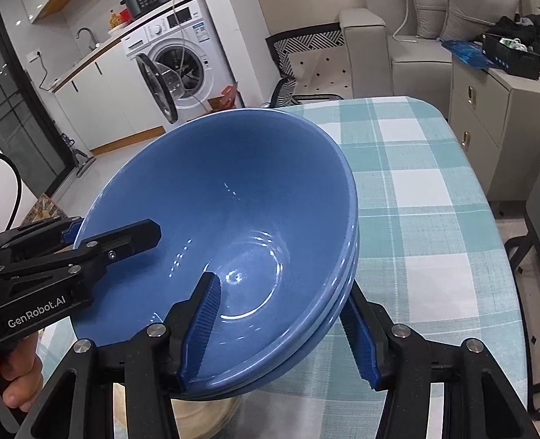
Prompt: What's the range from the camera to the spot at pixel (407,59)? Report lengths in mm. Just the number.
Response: 854

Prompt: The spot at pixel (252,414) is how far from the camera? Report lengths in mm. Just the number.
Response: 195

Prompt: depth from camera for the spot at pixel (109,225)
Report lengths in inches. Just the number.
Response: 6.3

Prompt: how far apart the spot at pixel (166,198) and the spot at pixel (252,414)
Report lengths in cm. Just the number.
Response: 20.4

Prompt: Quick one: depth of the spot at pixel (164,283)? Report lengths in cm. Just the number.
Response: 17.7

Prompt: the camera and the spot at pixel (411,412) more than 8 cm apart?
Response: No

